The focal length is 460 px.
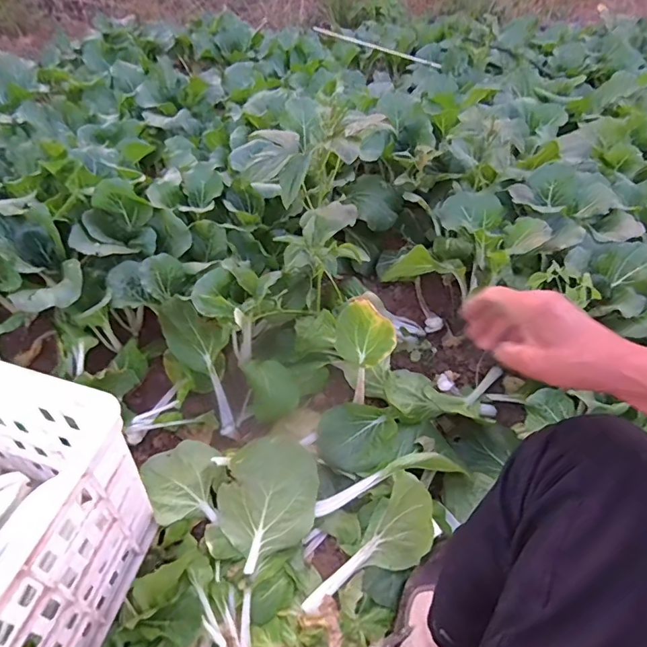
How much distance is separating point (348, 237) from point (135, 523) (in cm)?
71.2

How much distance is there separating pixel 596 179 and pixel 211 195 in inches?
29.39

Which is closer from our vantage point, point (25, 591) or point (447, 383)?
point (25, 591)

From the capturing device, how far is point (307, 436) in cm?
76.4

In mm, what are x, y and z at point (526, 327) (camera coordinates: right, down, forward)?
(157, 3, 356)

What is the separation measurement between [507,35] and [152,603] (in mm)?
2078

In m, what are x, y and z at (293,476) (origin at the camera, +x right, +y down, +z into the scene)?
(-0.044, 0.223, 0.675)

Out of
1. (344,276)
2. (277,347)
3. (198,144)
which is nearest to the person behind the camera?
(277,347)

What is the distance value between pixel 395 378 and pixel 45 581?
0.576 meters

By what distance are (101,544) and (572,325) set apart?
50.5cm

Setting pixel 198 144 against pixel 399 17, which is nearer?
pixel 198 144

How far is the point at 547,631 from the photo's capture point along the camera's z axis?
0.315 meters

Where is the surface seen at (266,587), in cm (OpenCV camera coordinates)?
(-7.6, 35.5, 62.2)

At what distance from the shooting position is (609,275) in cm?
79.5

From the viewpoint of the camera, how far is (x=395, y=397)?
2.632 feet

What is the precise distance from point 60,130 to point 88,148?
222 mm

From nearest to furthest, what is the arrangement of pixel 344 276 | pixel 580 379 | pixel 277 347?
1. pixel 580 379
2. pixel 277 347
3. pixel 344 276

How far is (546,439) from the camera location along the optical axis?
0.396m

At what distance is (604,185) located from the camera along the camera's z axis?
35.49 inches

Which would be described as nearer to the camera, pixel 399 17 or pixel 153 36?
pixel 153 36

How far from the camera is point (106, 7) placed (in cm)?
217.0

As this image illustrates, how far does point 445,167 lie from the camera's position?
3.591 feet

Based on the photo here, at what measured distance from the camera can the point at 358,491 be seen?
69.3 cm
